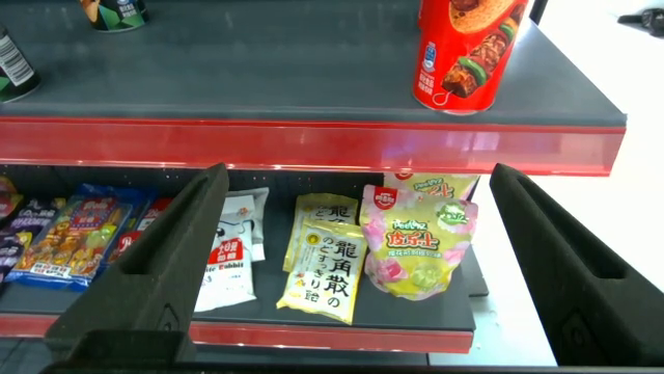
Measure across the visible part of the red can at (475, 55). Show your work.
Physical size ≈ 6.1 cm
Endpoints: (420, 50), (507, 58)
Size in the image = √((507 - 420)² + (58 - 50)²) = 87 px
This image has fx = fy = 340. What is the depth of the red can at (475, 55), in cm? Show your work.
Depth = focal length · physical size / size in the image = 340 · 6.1 / 87 = 23.8 cm
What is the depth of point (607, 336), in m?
0.07
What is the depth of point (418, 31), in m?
0.39
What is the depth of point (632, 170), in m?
1.64
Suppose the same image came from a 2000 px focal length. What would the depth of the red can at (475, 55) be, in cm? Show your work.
Depth = focal length · physical size / size in the image = 2000 · 6.1 / 87 = 140.2 cm
